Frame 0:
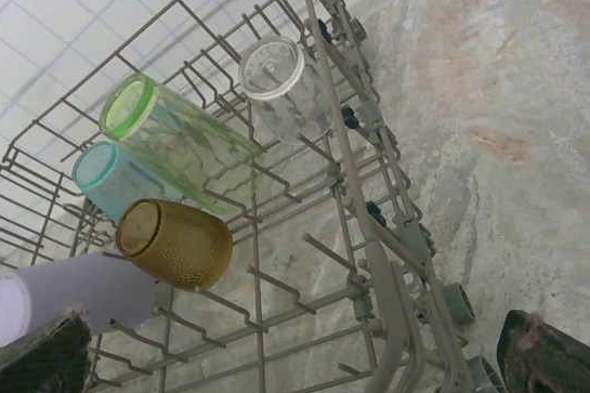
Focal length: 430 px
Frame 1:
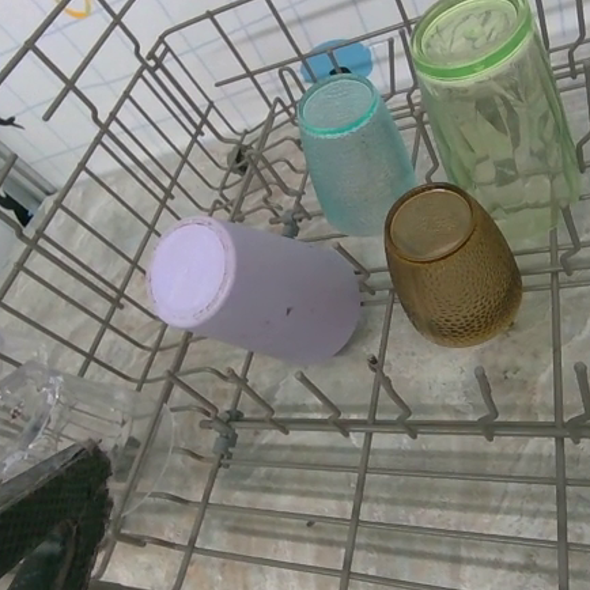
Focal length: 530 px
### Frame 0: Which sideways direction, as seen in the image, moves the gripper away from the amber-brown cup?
right

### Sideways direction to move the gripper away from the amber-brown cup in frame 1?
left

